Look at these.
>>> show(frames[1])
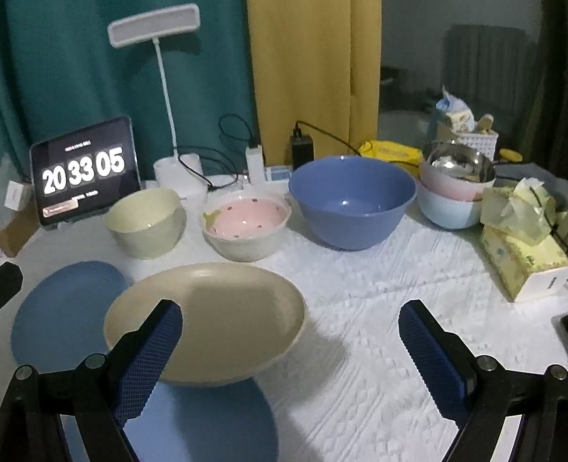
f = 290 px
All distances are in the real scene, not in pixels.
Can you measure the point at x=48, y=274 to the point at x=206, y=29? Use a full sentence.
Taking depth into account, the point at x=48, y=274 and the point at x=206, y=29 are 19.8 in apart.
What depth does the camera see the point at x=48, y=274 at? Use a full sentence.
The camera's distance to the point at x=48, y=274 comes out to 13.9 in.
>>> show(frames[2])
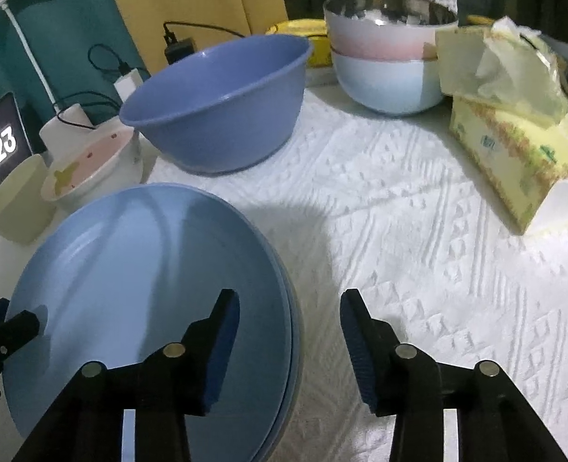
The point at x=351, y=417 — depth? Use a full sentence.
The camera's distance to the point at x=351, y=417 comes out to 4.3 in.
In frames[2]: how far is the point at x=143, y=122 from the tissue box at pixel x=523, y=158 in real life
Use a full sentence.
The straight-line distance between the tissue box at pixel x=523, y=158 and the point at x=143, y=122 is 9.1 in.
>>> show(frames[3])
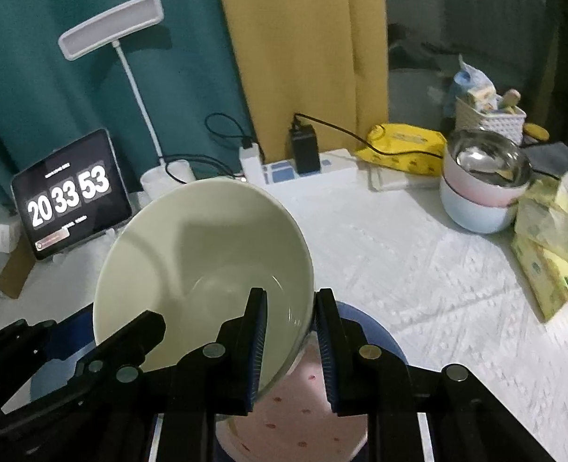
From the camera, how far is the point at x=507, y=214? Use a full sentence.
The point at x=507, y=214 has a depth from the camera of 10.2 in.
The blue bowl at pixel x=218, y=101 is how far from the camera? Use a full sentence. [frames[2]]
The camera's distance to the blue bowl at pixel x=218, y=101 comes out to 5.9 in.
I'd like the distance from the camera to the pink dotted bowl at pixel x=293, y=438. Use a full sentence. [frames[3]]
The camera sees the pink dotted bowl at pixel x=293, y=438 at a depth of 7.8 in.
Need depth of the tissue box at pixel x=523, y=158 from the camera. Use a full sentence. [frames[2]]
Measured from the camera, the tissue box at pixel x=523, y=158 is 4.7 in away.
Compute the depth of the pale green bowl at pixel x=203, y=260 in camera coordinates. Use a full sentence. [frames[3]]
The image puts the pale green bowl at pixel x=203, y=260 at a depth of 7.1 in.
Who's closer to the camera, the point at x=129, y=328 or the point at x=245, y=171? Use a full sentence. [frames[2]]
Of the point at x=129, y=328 and the point at x=245, y=171, the camera is closer to the point at x=129, y=328.
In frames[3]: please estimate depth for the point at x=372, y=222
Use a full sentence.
In camera coordinates, the point at x=372, y=222 has a depth of 14.9 in.
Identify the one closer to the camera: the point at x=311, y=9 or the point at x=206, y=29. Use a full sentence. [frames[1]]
Comparing how far the point at x=311, y=9 and the point at x=206, y=29 are from the camera, the nearer is the point at x=311, y=9.
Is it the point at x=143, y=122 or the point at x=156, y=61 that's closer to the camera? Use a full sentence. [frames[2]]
Weighing the point at x=143, y=122 against the point at x=156, y=61 for camera distance, the nearer is the point at x=143, y=122.
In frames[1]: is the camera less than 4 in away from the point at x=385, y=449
no
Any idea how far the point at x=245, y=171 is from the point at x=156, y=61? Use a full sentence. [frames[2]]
Measured in 3D, the distance from the point at x=245, y=171 to the point at x=156, y=61 is 10.8 in.
